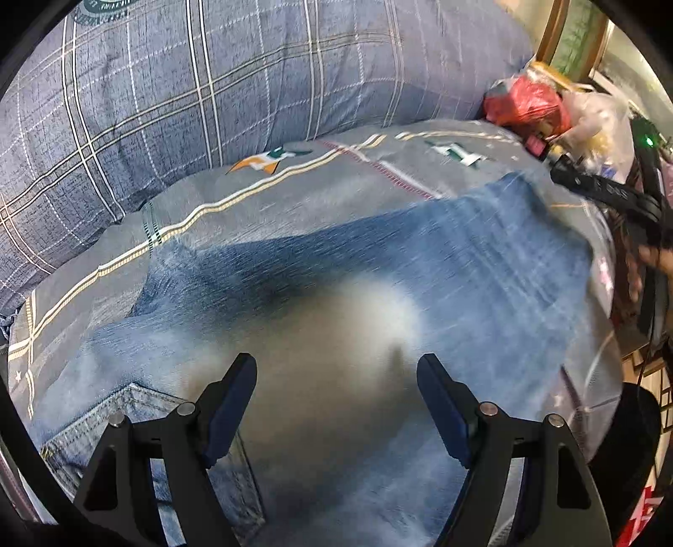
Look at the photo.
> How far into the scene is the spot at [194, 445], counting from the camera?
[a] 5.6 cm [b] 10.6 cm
a
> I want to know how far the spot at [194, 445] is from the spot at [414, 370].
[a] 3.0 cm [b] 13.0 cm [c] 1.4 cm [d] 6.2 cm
b
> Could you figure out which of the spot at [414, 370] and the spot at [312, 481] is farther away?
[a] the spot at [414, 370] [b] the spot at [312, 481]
a
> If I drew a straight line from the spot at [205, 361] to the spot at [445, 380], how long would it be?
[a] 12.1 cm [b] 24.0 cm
a
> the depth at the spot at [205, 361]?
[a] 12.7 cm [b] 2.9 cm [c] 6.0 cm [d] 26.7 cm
a
